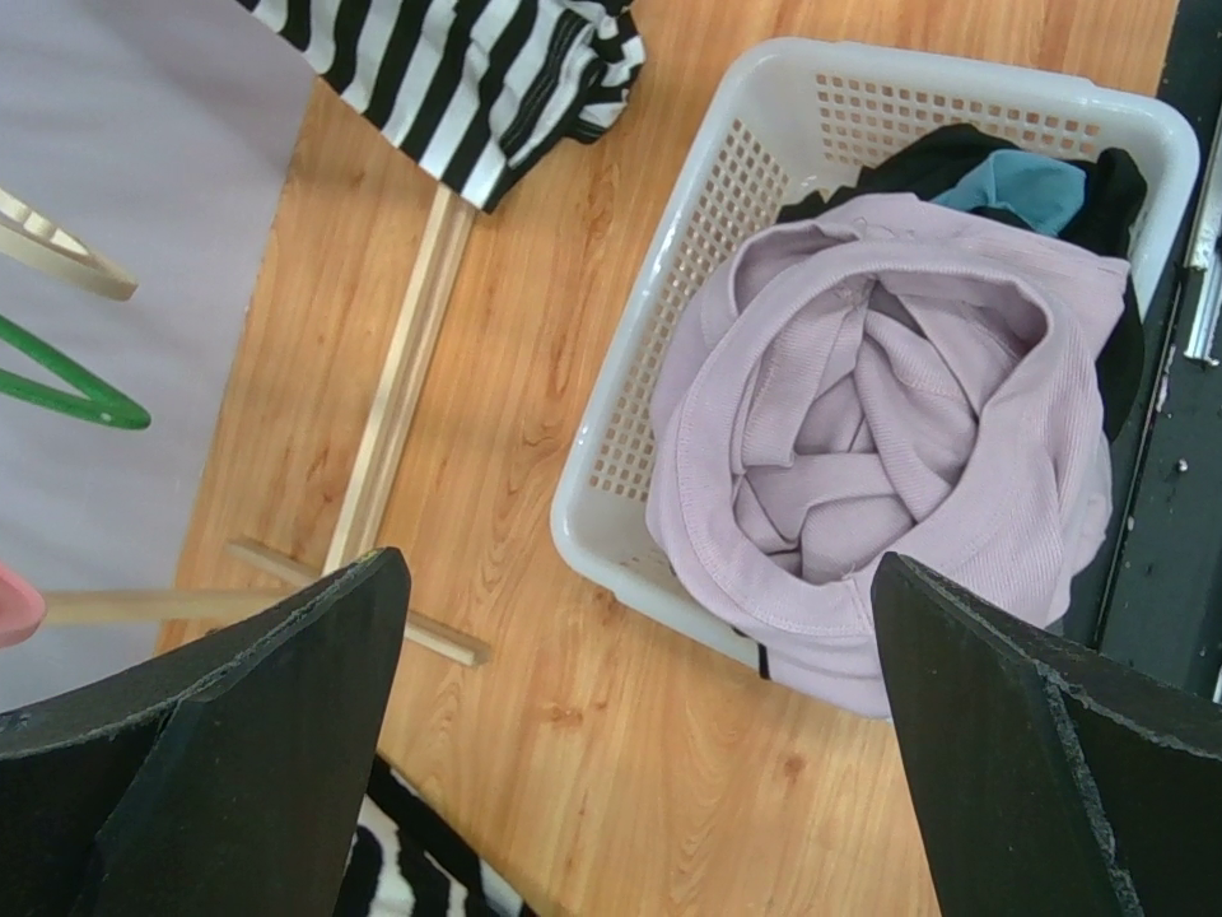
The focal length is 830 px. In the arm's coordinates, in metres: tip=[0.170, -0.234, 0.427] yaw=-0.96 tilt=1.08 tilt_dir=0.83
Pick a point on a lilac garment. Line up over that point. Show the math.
Lilac garment: at (878, 403)
Spot straight below the gripper: (841, 590)
Gap right in the image ≈ 0.018 m
Gap up in the image ≈ 0.079 m
Image right, in the arm's axes = (cos(yaw), sin(yaw)) = (cos(-0.96), sin(-0.96)) = (0.574, -0.819)
Image up, in the arm's axes = (-sin(yaw), cos(yaw)) = (0.819, 0.574)
Move = gap right × image right + gap up × image up = 0.018 × (0.574, -0.819) + 0.079 × (0.819, 0.574) = (0.075, 0.031) m
Goal = tip + move = (0.170, -0.234) + (0.075, 0.031) = (0.245, -0.203) m
Length of the move = √(0.075² + 0.031²) = 0.081 m
Lined up to begin with (within 0.02 m)? 0.081 ≥ 0.02, so no
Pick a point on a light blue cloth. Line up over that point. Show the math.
Light blue cloth: at (1020, 182)
Spot straight below the gripper: (841, 590)
Gap right in the image ≈ 0.085 m
Gap up in the image ≈ 0.213 m
Image right, in the arm's axes = (cos(yaw), sin(yaw)) = (cos(-0.96), sin(-0.96)) = (0.574, -0.819)
Image up, in the arm's axes = (-sin(yaw), cos(yaw)) = (0.819, 0.574)
Move = gap right × image right + gap up × image up = 0.085 × (0.574, -0.819) + 0.213 × (0.819, 0.574) = (0.223, 0.053) m
Goal = tip + move = (0.170, -0.234) + (0.223, 0.053) = (0.393, -0.181) m
Length of the move = √(0.223² + 0.053²) = 0.229 m
Lined up to begin with (within 0.02 m)? 0.229 ≥ 0.02, so no
